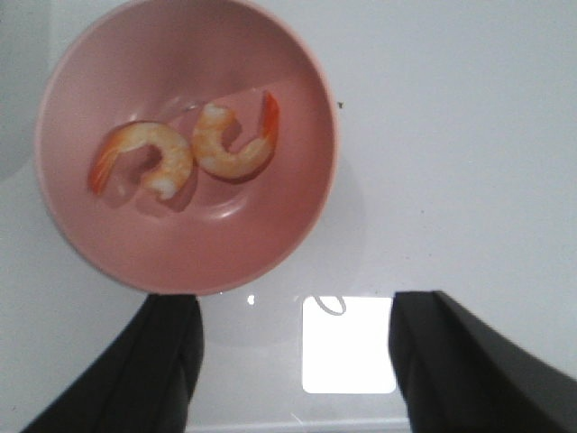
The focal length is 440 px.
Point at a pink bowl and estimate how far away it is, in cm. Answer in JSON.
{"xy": [159, 58], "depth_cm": 23.6}
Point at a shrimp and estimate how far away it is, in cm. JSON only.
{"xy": [173, 170], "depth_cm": 24.6}
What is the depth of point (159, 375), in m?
0.080
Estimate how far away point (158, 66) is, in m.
0.239
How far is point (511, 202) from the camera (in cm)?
26.7
